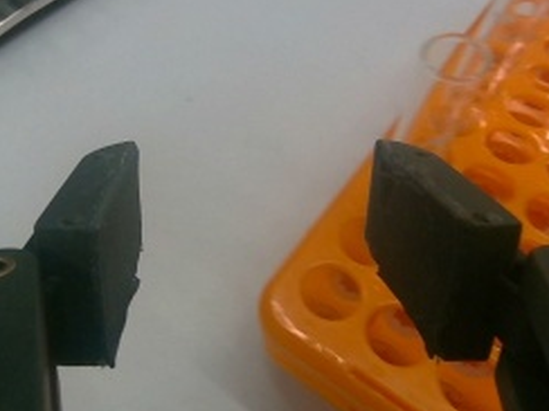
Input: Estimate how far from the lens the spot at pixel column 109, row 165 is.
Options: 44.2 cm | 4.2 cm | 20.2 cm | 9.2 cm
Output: 9.2 cm
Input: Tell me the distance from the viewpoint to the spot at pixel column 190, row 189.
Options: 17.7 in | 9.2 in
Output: 9.2 in
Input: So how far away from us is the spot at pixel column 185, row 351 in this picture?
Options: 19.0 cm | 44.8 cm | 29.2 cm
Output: 19.0 cm
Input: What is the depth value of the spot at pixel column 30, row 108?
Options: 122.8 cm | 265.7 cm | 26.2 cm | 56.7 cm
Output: 26.2 cm
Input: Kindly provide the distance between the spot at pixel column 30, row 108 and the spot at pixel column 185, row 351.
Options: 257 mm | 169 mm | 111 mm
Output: 169 mm
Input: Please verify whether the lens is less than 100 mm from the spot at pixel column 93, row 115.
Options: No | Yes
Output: No
